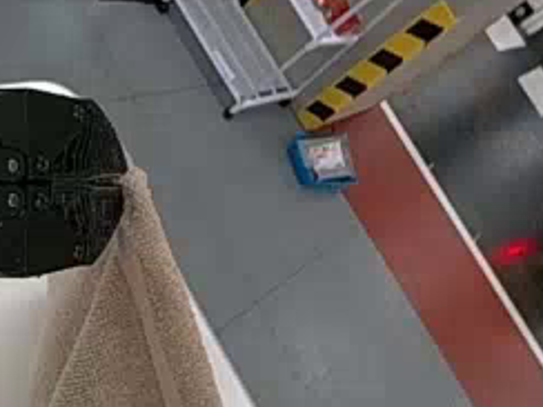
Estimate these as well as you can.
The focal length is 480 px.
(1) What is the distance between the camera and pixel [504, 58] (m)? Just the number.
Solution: 5.77
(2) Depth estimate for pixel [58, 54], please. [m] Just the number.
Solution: 1.53
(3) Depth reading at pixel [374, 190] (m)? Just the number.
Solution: 2.41
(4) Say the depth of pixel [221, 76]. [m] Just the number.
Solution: 1.89
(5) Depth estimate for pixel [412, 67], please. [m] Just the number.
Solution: 2.18
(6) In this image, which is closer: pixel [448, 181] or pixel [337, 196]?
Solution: pixel [337, 196]
